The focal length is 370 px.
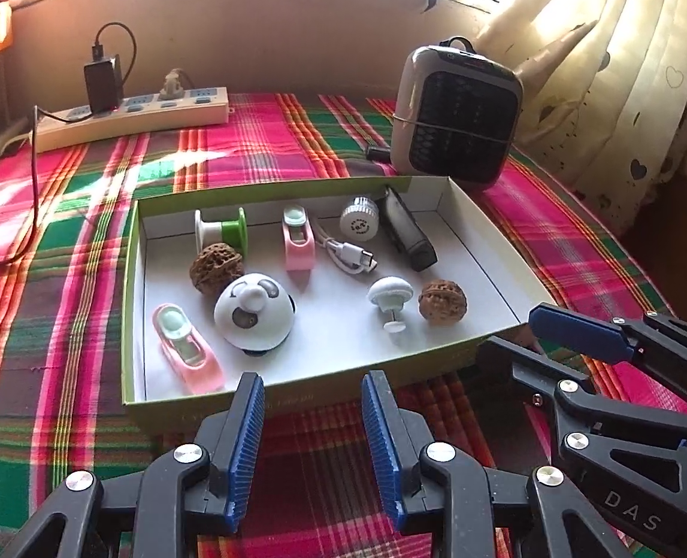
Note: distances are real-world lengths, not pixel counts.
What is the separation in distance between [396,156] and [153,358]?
0.27m

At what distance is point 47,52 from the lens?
1.130 feet

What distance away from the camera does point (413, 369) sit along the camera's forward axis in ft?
0.55

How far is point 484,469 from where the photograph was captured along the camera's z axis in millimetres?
71

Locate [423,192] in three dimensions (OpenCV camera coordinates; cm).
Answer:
(6.6, -7.0, 29.1)

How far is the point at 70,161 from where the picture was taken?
0.30 m

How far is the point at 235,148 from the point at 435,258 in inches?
8.96

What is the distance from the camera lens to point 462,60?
264 millimetres

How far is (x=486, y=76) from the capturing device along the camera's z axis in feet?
0.88

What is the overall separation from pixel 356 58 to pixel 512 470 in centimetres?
57.7

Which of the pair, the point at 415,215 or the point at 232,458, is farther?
the point at 415,215

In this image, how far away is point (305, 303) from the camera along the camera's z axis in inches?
8.51

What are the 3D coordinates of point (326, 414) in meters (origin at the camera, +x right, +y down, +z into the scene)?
(-0.008, 0.065, 0.171)

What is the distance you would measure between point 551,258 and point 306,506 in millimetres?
292

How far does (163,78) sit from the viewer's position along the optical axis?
17.88 inches

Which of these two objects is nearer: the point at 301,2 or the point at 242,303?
the point at 242,303

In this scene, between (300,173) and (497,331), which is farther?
(300,173)

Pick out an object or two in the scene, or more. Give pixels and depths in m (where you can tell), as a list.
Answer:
- small heater (458, 121): 0.296 m
- white knob (390, 297): 0.209 m
- power strip (132, 115): 0.335 m
- white panda-faced gadget (255, 313): 0.181 m
- USB cable (351, 252)
- curtain (628, 61)
